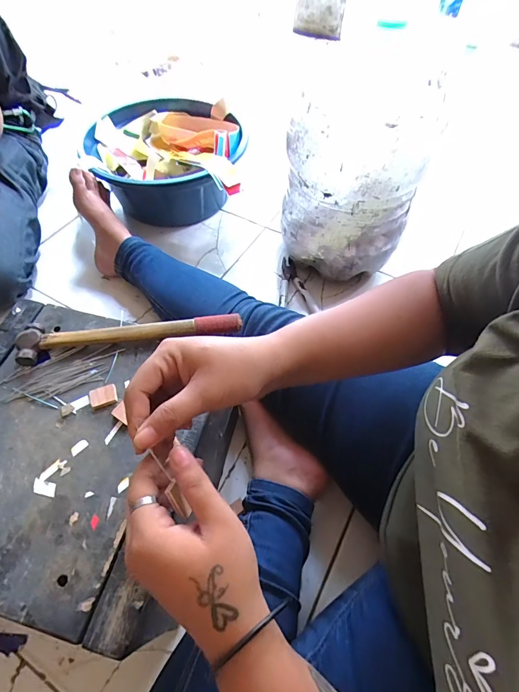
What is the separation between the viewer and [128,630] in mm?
266

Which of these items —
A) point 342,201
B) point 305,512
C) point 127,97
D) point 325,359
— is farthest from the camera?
point 127,97

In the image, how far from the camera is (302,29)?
1.59 meters

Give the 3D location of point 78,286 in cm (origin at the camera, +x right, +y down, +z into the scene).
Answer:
(-36.8, -12.0, 72.2)

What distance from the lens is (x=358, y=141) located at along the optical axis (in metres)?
0.48

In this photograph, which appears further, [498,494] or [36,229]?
[36,229]

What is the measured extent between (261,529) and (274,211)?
0.64m

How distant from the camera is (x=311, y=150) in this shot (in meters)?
0.53

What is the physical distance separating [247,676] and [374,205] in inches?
23.02

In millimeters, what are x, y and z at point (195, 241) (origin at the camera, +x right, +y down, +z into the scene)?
(-142, -232, 792)

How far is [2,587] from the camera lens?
11.00 inches

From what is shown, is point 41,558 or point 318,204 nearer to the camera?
point 41,558

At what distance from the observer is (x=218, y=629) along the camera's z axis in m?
0.20

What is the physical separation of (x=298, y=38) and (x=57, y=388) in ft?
6.55

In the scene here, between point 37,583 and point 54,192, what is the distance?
93.4 centimetres

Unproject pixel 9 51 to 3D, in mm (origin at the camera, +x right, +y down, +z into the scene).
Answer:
(-515, -605, 730)

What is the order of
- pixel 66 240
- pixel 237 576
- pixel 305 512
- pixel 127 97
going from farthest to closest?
pixel 127 97, pixel 66 240, pixel 305 512, pixel 237 576

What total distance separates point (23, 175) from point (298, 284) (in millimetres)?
639

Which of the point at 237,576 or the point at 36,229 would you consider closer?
the point at 237,576

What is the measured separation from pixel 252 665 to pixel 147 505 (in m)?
0.10

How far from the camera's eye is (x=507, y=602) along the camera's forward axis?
0.539ft

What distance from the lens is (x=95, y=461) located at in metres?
0.33

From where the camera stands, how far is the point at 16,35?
6.329 feet
